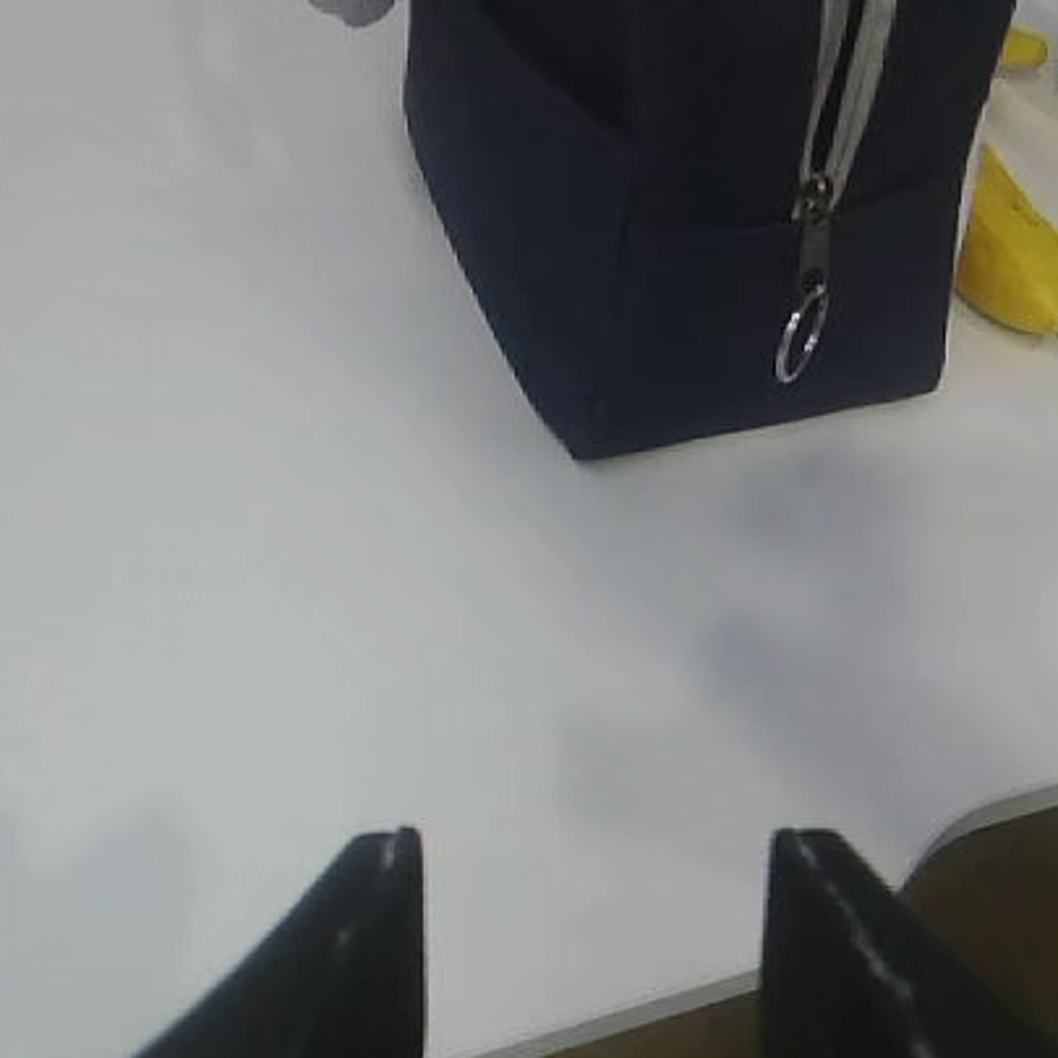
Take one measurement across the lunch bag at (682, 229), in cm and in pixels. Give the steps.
Actual span ≈ 18.1 cm
Endpoints: (448, 229), (954, 229)
Apparent span = 954 − 448 = 506 px
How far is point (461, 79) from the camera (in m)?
0.428
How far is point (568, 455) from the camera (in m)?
0.438
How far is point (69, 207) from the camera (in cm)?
50.0
